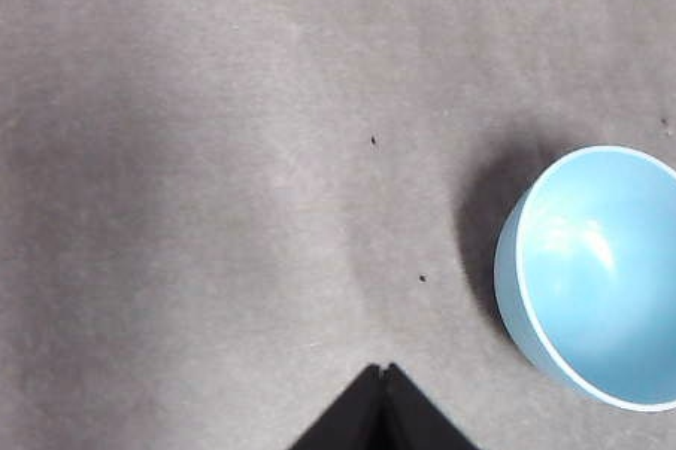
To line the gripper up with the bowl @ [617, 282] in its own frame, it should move 5 inches right and 3 inches down.
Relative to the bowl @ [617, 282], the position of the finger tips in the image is lower.
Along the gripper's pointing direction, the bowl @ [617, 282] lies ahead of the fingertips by 9 inches.
